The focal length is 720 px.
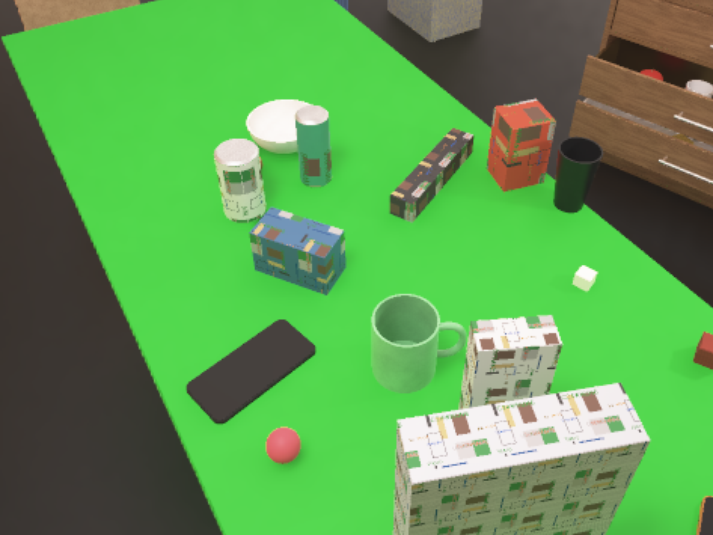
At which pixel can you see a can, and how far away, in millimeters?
(240, 180), 1067 millimeters

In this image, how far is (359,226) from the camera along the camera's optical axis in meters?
1.125

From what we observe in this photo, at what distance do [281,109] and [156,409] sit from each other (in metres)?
0.838

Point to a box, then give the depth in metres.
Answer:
(510, 360), 0.754 metres

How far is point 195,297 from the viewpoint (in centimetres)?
103.2

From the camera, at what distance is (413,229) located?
1.118m

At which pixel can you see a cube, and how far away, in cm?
[710,351], 90.9 cm

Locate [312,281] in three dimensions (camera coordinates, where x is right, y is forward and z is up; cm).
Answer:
(-6.1, 101.9, -1.8)

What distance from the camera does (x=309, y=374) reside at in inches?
36.95

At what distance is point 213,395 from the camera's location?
2.988ft

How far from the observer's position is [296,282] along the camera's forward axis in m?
1.039

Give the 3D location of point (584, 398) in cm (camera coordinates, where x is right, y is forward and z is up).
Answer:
(18.5, 58.7, -10.6)

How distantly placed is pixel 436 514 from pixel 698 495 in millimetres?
399

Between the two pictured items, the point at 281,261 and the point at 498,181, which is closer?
the point at 281,261

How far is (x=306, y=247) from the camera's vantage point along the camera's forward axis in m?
0.986

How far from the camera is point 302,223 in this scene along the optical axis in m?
1.019

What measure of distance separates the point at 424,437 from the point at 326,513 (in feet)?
0.968

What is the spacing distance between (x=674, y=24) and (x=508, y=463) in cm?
176.7
